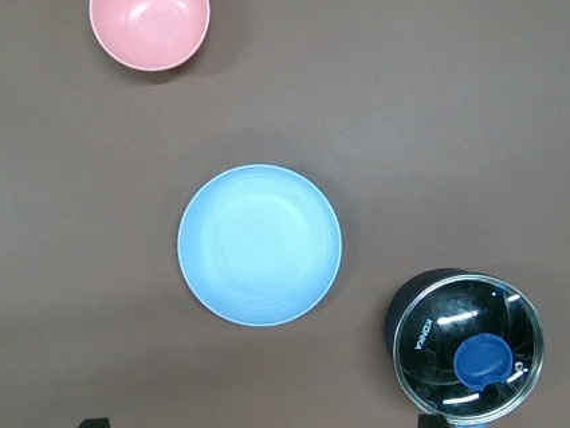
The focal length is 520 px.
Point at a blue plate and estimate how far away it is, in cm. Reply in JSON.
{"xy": [259, 244], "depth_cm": 65.5}
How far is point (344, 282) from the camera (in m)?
0.665
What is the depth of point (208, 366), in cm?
67.0
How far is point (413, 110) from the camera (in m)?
0.649
